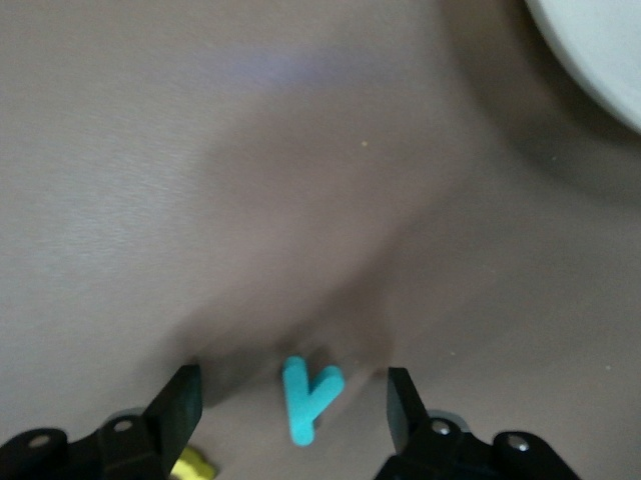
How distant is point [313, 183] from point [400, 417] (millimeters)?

85

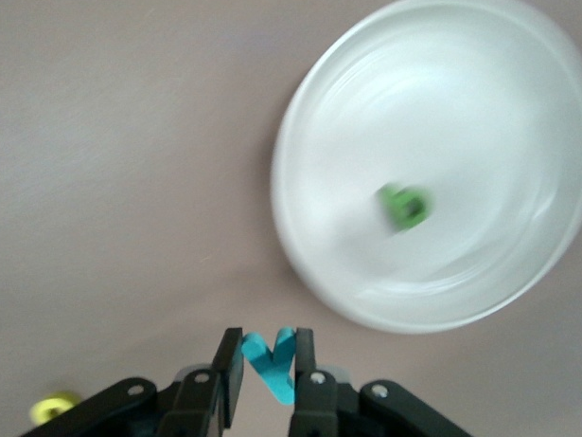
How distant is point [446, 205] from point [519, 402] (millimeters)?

184

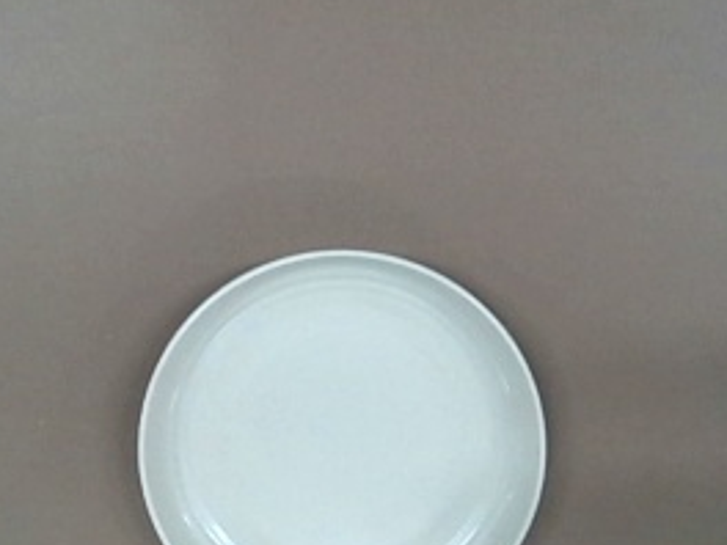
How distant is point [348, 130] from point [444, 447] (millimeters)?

165

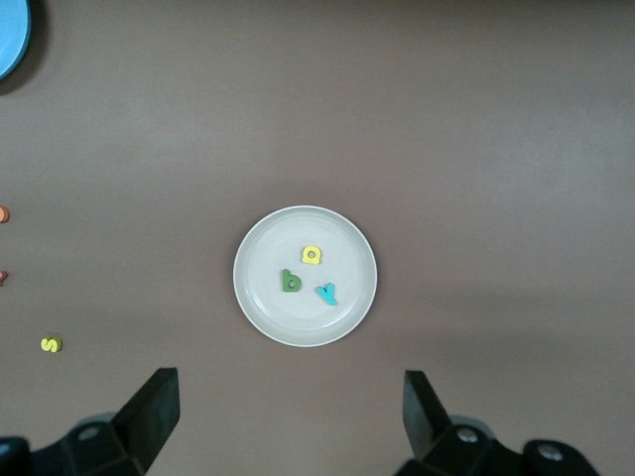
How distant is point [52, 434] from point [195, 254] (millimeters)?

372

